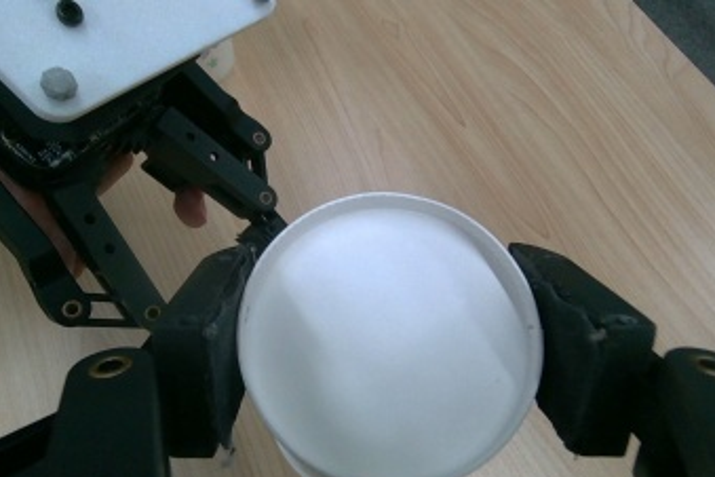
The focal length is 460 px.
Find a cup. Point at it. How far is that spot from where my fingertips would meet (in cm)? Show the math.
Where the fingertips would meet: pixel (379, 279), depth ≈ 11.2 cm
Cup: pixel (391, 334), depth ≈ 8.1 cm
Forward = object depth - fingertip depth = 8.1 - 11.2 = -3.1 cm
Right of the fingertips ≈ 0.0 cm
Down from the fingertips ≈ 0.8 cm
Distance = √(forward² + right² + down²) = √((-3.1)² + 0.0² + 0.8²) = 3.2 cm
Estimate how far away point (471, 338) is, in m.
0.081
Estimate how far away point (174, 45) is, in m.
0.096
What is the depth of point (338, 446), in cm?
7.6
